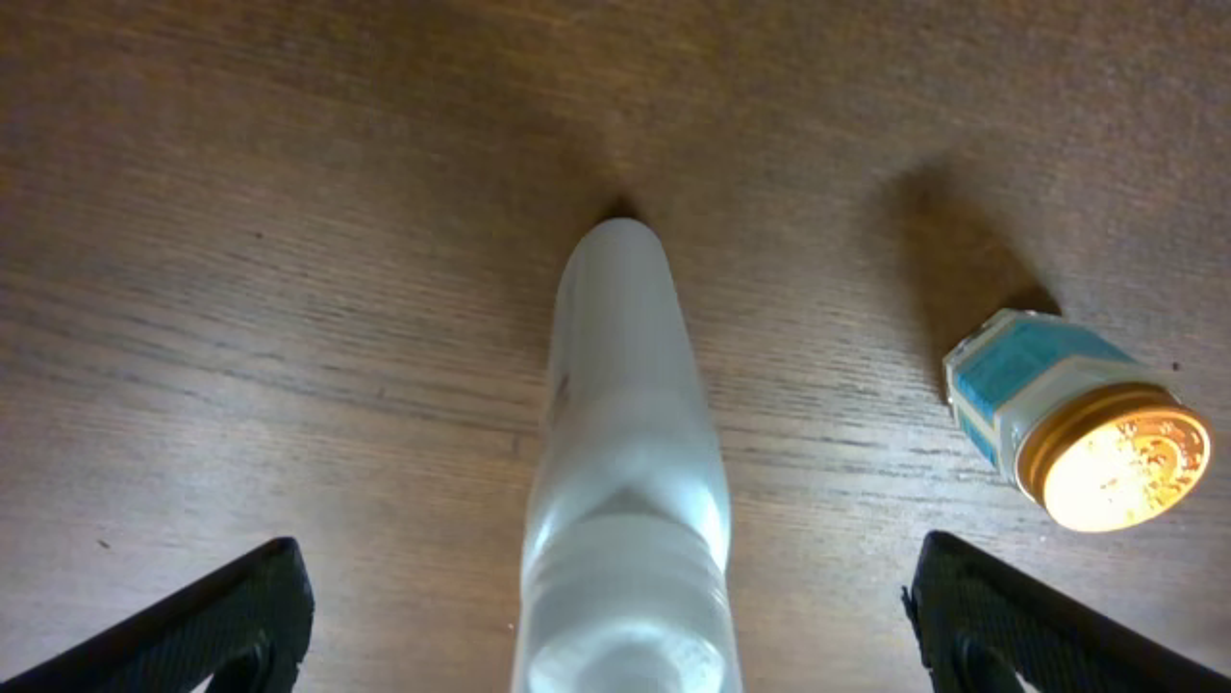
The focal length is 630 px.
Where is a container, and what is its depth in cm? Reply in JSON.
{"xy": [1074, 420], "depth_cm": 14.5}
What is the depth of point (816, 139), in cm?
16.1
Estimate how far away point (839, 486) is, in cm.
21.6
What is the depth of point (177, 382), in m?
0.189
